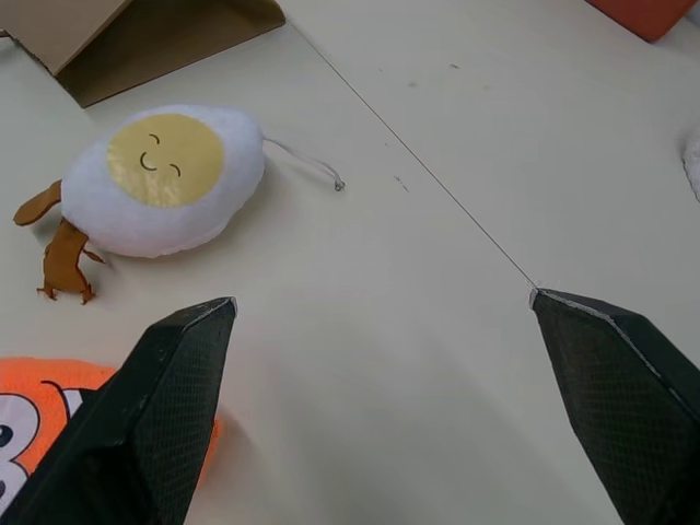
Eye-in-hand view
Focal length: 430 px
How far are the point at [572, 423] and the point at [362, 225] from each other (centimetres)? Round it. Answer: About 17 cm apart.
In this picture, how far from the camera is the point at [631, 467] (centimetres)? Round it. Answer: Looks like 7 cm.
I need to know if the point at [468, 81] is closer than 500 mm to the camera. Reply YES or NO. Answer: YES
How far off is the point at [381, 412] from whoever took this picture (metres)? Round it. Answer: About 0.19 m.
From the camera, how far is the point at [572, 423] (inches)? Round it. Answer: That's 3 in.
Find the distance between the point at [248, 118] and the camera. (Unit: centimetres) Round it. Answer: It's about 22 cm away.
